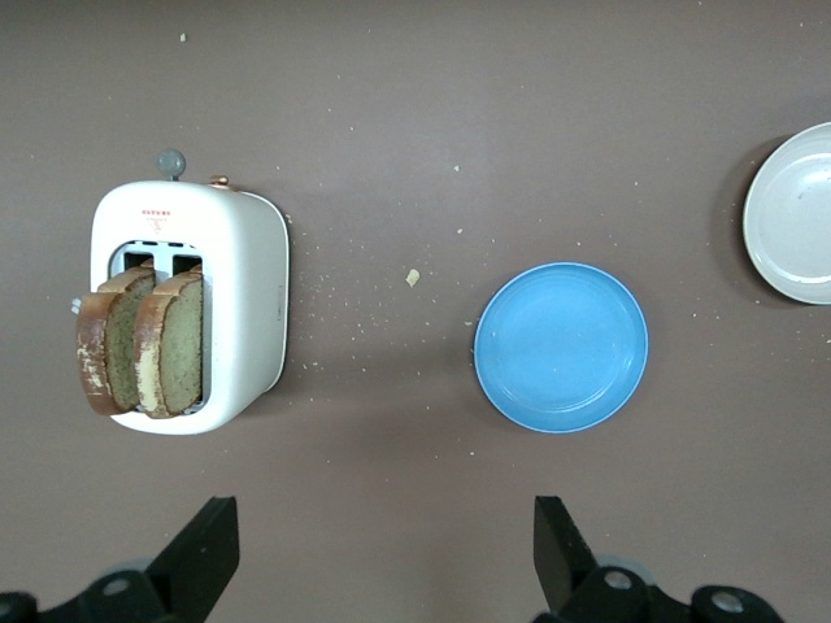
[request] In the left-right direction, how far is the slice near (169, 321) from the fingers?
a) 0.174m to the right
b) 0.174m to the left
[reply] b
[request] How far forward must the end effector still travel before its fingertips come level with the slice near (169, 321)?
a) 0.208m
b) 0.382m
[reply] a
[request] In the gripper's own coordinates, how far up or down is the slice near (169, 321) from its approach axis?
a) 0.041m down
b) 0.041m up
[reply] b
